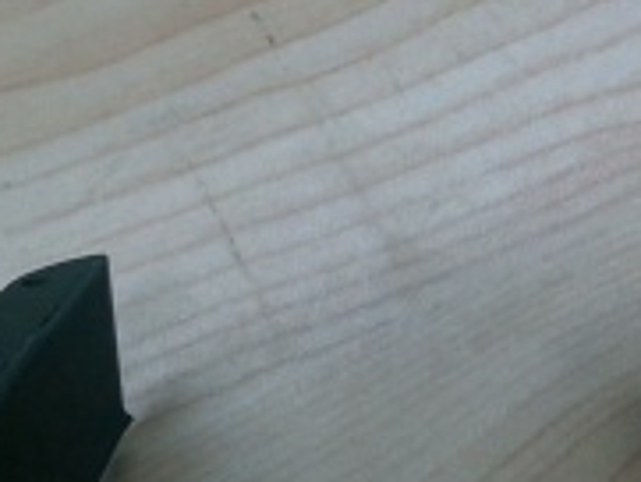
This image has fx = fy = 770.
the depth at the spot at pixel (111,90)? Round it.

Roughly 14 cm.

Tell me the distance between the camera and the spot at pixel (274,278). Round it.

Roughly 12 cm.

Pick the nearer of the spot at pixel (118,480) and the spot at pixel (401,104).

The spot at pixel (118,480).

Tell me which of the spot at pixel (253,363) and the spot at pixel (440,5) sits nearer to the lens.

The spot at pixel (253,363).

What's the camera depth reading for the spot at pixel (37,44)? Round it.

Roughly 14 cm.

